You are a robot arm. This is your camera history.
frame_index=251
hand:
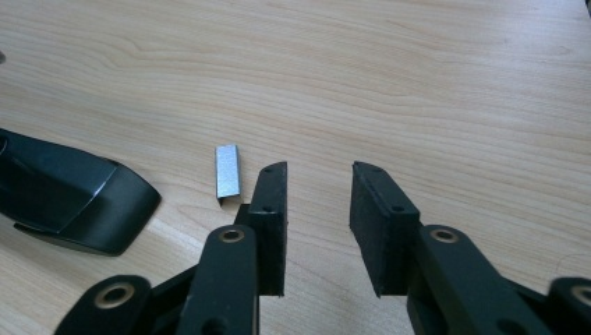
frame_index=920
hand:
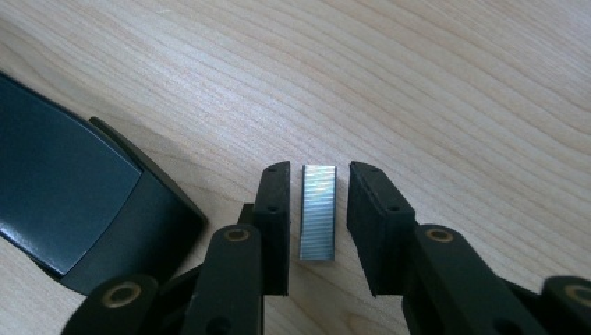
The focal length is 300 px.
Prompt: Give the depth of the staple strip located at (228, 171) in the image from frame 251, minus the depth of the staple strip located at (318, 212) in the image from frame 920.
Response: 54 millimetres

